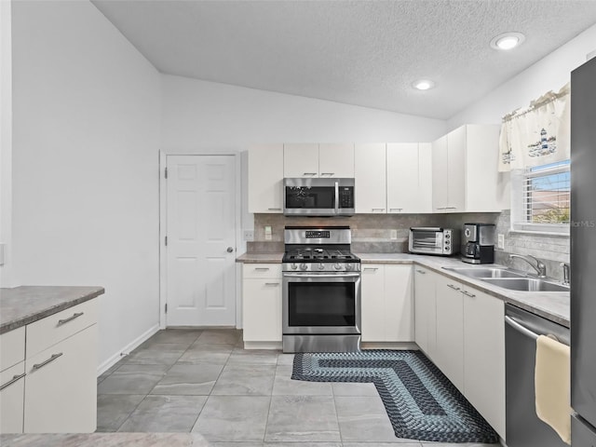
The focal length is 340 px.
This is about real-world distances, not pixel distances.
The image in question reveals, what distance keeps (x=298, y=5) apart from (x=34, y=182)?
2030mm

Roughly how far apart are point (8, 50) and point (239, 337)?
303cm

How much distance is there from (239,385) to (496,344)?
6.00 ft

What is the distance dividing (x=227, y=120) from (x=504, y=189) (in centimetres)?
295

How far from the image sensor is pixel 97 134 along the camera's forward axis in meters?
2.80

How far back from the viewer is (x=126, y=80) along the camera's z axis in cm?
324

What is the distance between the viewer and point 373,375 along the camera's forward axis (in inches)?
110

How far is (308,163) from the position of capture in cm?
364

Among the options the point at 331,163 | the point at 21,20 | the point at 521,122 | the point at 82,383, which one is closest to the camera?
the point at 82,383

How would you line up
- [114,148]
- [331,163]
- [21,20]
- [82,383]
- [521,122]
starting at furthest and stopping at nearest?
1. [331,163]
2. [114,148]
3. [521,122]
4. [21,20]
5. [82,383]

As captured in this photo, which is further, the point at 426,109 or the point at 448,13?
the point at 426,109

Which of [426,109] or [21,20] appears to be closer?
[21,20]

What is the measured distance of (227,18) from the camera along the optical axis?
8.58 feet

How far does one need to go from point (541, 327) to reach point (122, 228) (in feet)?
10.5

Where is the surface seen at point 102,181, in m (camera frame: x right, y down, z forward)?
(-1.63, -0.35, 2.87)

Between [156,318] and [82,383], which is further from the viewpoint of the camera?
[156,318]

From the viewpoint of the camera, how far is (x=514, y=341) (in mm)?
1736

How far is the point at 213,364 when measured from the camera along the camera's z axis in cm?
305

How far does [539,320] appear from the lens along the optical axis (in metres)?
1.55

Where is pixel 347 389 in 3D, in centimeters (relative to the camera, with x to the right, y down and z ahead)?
(38, 125, 260)

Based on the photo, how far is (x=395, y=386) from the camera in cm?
263

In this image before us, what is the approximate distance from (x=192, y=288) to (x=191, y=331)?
49cm

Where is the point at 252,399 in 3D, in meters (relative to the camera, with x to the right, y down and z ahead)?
(-0.32, 1.26, 2.45)
